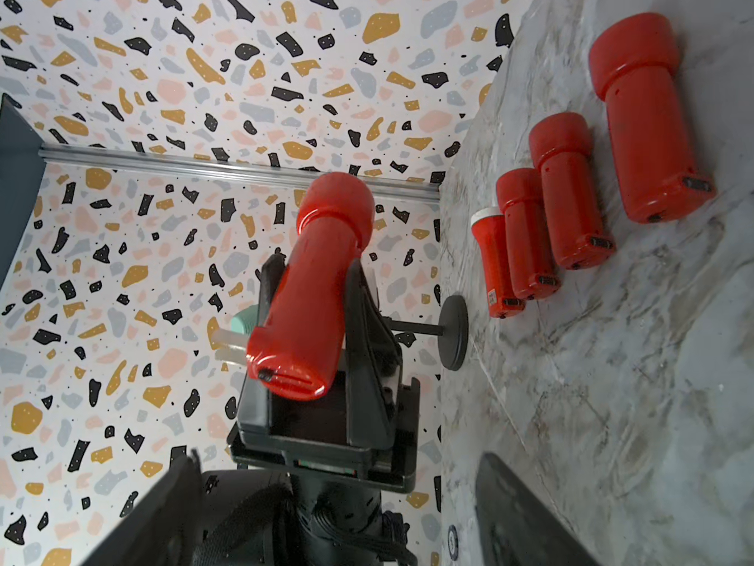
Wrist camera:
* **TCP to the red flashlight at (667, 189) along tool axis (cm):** 14
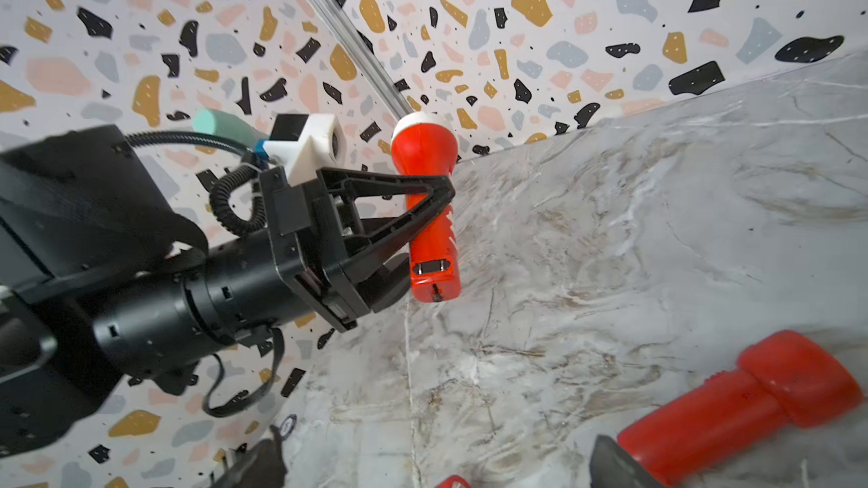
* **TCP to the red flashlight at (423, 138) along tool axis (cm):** 17
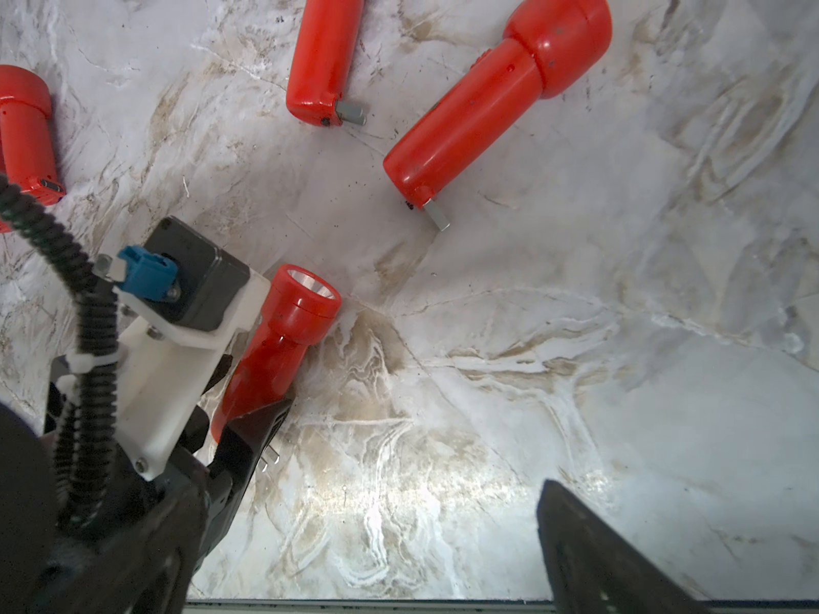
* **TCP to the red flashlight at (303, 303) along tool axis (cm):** 11
